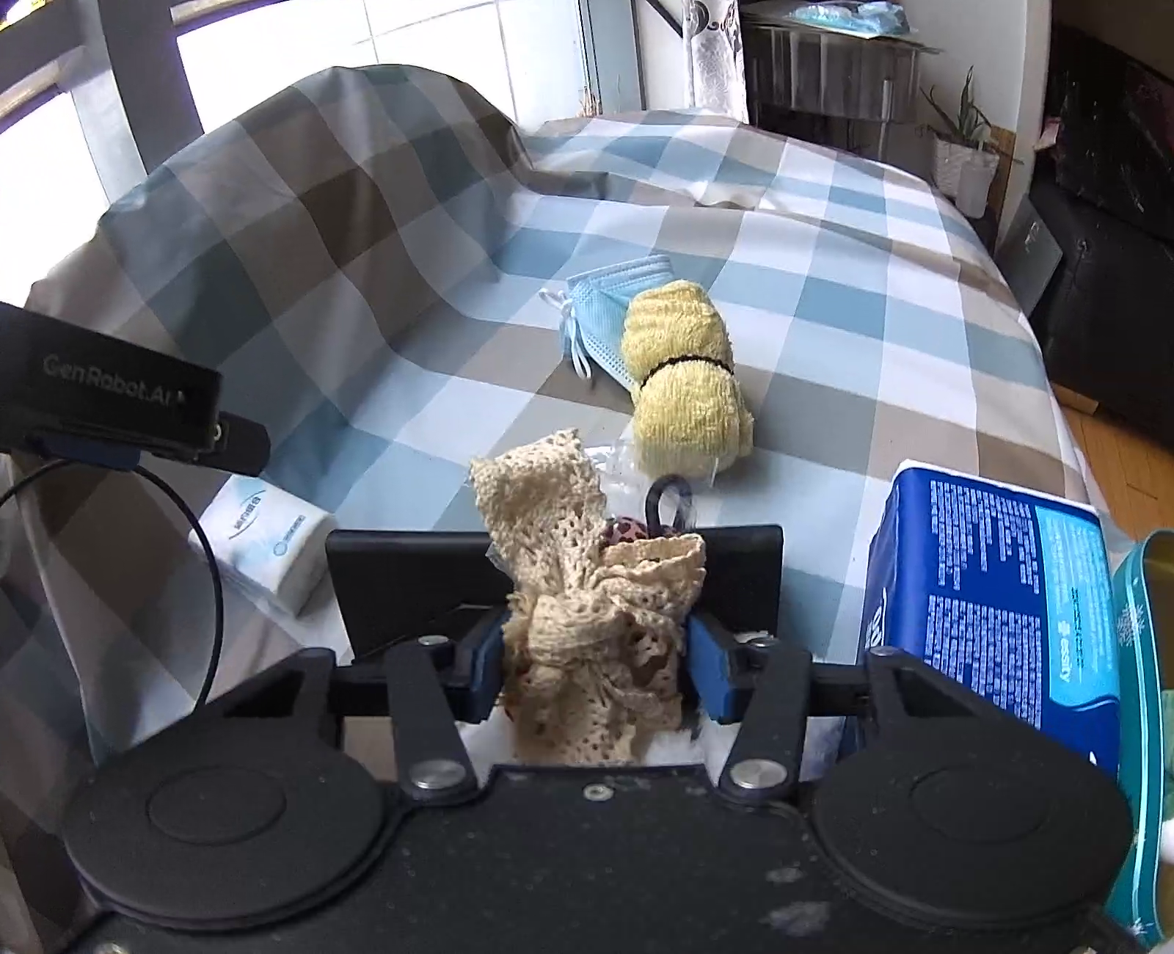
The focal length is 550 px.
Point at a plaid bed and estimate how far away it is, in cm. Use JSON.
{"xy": [844, 294], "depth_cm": 34.4}
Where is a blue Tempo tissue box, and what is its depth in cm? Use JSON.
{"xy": [984, 588], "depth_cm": 13.6}
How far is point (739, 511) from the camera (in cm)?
23.9
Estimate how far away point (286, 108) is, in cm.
27.0
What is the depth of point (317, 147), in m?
0.288
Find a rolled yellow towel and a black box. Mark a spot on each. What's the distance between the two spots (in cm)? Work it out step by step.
Rolled yellow towel: pixel (687, 390), depth ≈ 22.7 cm
Black box: pixel (412, 580), depth ≈ 18.1 cm
Difference across the image ≈ 12.5 cm
Depth difference = 22.7 − 18.1 = 4.6 cm
Distance = √(difference across the image² + depth difference²) = √(12.5² + 4.6²) = 13.3 cm
